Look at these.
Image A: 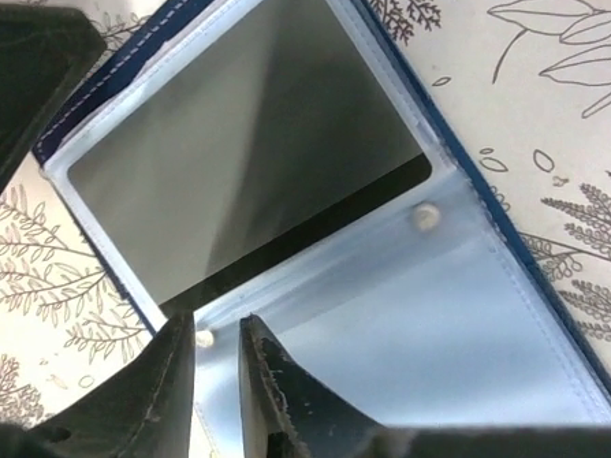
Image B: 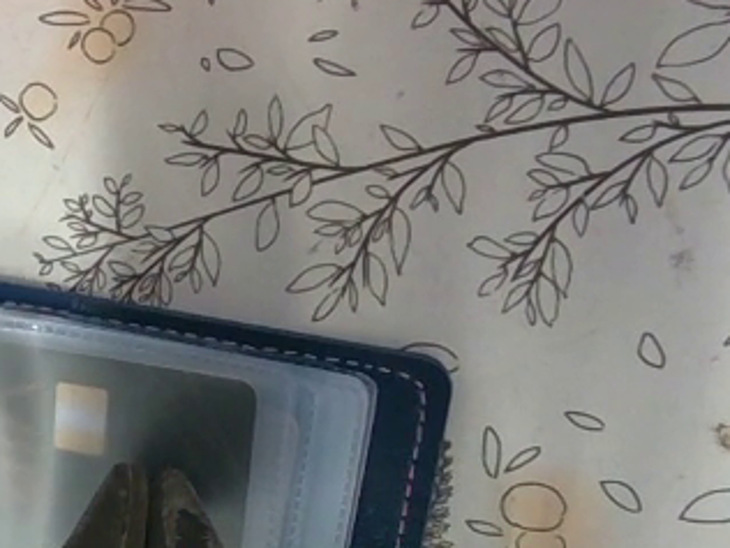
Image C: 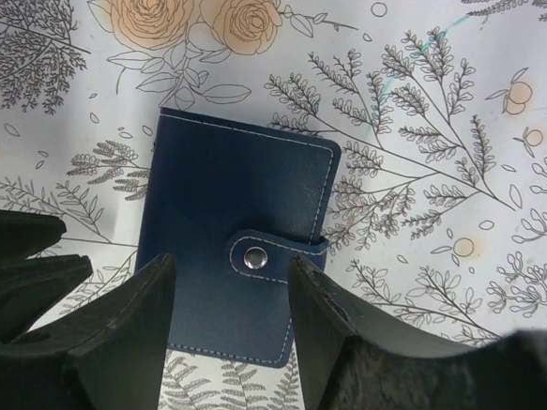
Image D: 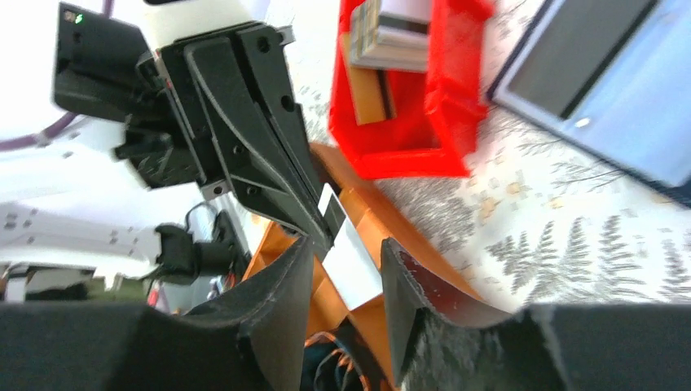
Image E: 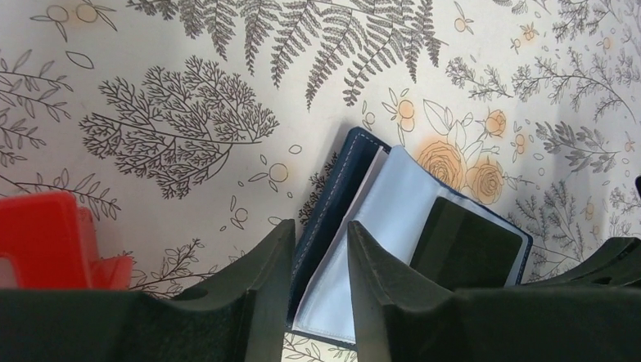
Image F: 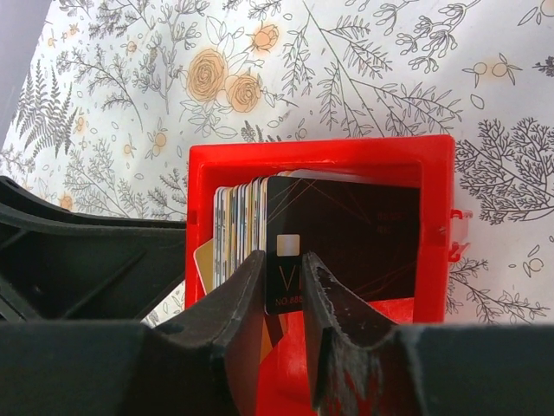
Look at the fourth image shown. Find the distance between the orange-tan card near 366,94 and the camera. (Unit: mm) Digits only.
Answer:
342
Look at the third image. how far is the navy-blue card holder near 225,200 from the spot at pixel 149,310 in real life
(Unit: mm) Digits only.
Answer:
70
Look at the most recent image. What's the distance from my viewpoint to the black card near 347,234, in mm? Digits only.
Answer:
153
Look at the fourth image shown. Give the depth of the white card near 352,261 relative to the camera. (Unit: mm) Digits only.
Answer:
175
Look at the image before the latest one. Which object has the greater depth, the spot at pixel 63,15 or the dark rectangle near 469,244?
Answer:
dark rectangle near 469,244
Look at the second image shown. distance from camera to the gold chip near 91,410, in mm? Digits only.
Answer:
150
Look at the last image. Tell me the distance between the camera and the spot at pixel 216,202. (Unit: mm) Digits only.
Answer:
184
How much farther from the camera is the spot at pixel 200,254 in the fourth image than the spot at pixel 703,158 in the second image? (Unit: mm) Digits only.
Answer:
436
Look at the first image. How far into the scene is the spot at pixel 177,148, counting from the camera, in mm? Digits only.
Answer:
159
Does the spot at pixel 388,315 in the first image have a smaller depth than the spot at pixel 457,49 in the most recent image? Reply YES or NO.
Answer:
YES
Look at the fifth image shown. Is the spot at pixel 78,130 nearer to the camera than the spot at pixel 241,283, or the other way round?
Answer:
spot at pixel 241,283
